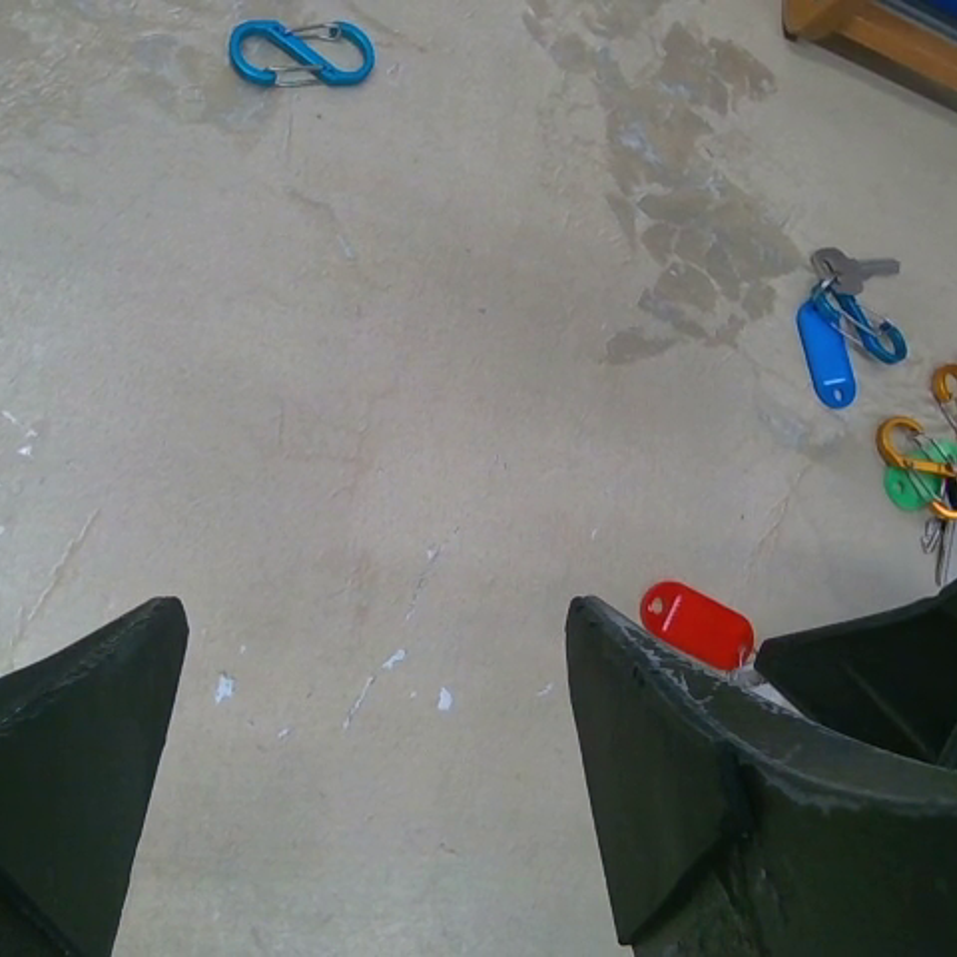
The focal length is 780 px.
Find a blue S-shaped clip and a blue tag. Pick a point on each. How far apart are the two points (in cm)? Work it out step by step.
Blue S-shaped clip: at (300, 52), depth ≈ 26.8 cm
Blue tag: at (826, 355), depth ≈ 33.1 cm
Difference in the image plane ≈ 23.6 cm
Depth difference = 33.1 - 26.8 = 6.3 cm
Total distance = √(difference in the image plane² + depth difference²) = √(23.6² + 6.3²) = 24.4 cm
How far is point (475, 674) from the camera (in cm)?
26.0
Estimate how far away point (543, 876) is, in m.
0.26
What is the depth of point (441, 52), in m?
0.29
